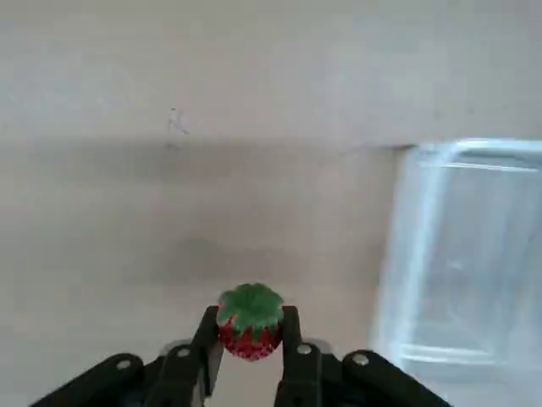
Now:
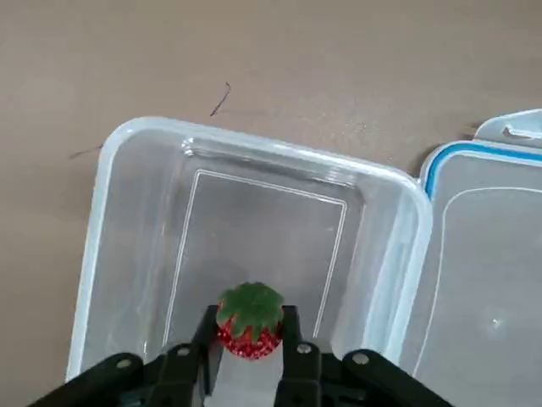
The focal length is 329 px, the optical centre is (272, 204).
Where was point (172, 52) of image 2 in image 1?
[395, 75]
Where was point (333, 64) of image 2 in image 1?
[525, 68]
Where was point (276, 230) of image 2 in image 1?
[477, 200]
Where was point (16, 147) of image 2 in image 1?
[273, 164]
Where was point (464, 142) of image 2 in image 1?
out of view
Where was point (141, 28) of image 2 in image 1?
[370, 59]
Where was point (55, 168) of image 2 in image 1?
[304, 176]
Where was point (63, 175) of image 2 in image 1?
[311, 181]
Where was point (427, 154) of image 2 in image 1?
out of view
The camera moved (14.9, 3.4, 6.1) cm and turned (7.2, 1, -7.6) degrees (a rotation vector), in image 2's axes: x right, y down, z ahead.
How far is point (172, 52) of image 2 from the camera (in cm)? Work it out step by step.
Same point in image 1: (395, 75)
Lens distortion: small
Corrected for the turn = (395, 75) rotated by (-7.2, -1, 7.6) degrees = (397, 137)
Parallax in x = 397 − 172 = 225 px
Pixels from centre = 397 − 272 = 125 px
Depth = (focal length × move right − pixels from centre × move ahead) / parallax = (329 × 14.9 − 125 × 6.1) / 225 = (4902.1 − 762.5) / 225 = 4139.6 / 225 = 18.4 cm
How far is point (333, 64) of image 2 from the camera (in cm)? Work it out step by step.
Same point in image 1: (525, 68)
Lens distortion: small
Corrected for the turn = (525, 68) rotated by (-7.2, -1, 7.6) degrees = (519, 148)
Parallax in x = 519 − 333 = 186 px
Pixels from centre = 519 − 272 = 247 px
Depth = (focal length × move right − pixels from centre × move ahead) / parallax = (329 × 14.9 − 247 × 6.1) / 186 = (4902.1 − 1506.7) / 186 = 3395.4 / 186 = 18.3 cm
